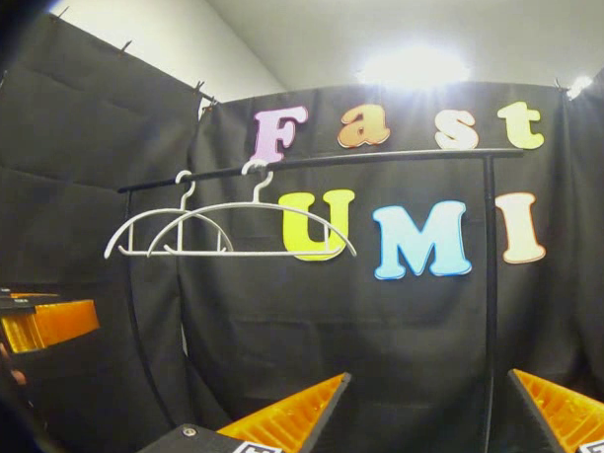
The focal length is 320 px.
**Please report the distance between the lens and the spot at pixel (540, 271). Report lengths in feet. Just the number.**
2.9

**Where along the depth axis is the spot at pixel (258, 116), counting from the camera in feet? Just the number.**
4.8

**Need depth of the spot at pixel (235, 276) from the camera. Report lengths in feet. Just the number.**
4.1

